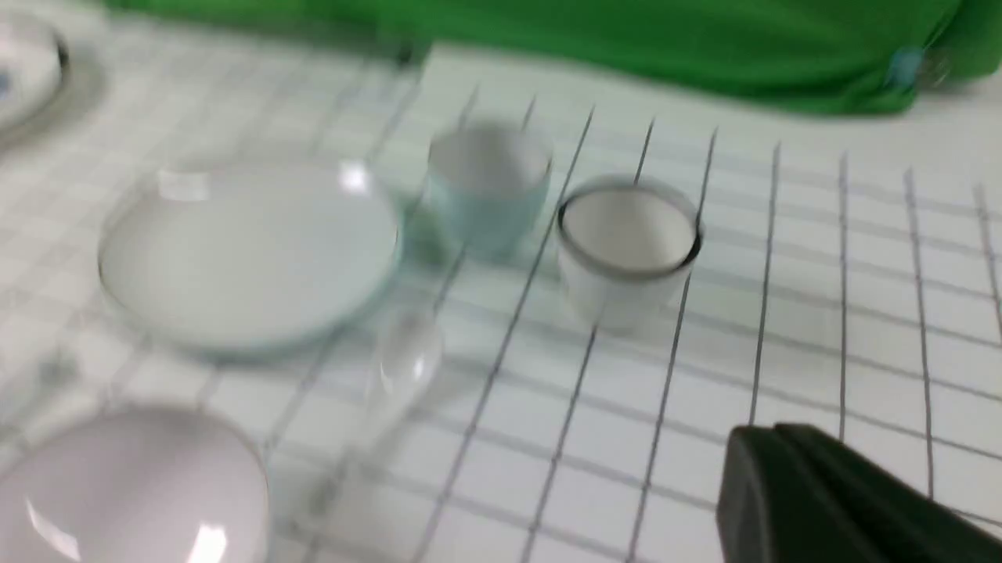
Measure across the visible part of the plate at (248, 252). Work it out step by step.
Physical span ≈ 17.4 cm
Edge pixels: (98, 256), (399, 256)
Apparent span = 399 - 98 = 301 px
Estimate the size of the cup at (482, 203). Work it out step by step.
Physical span ≈ 8.6 cm
Edge pixels: (473, 255), (497, 122)
Apparent span = √((497 - 473)² + (255 - 122)²) = 135 px
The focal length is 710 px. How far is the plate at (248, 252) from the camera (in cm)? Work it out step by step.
Distance = focal length · physical span / apparent span = 710 · 17.4 / 301 = 41.0 cm
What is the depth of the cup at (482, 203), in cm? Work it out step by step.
Distance = focal length · physical span / apparent span = 710 · 8.6 / 135 = 45.2 cm
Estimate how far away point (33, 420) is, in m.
0.369
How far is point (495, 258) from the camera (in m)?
0.458
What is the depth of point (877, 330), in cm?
43.7
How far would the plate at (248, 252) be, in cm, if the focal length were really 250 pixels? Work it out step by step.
Distance = focal length · physical span / apparent span = 250 · 17.4 / 301 = 14.5 cm
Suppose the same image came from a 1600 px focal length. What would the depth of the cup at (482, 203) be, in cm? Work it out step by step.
Distance = focal length · physical span / apparent span = 1600 · 8.6 / 135 = 101.9 cm
